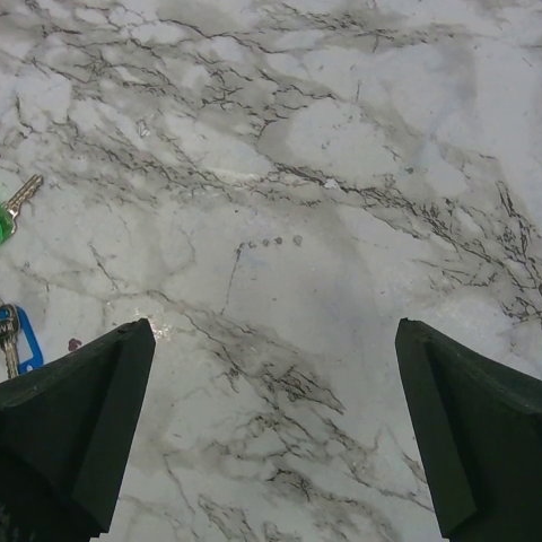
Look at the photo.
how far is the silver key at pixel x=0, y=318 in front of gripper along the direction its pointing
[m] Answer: The silver key at pixel x=0, y=318 is 0.081m ahead.
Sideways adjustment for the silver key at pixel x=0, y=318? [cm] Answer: Best guess: 18.1cm to the left.
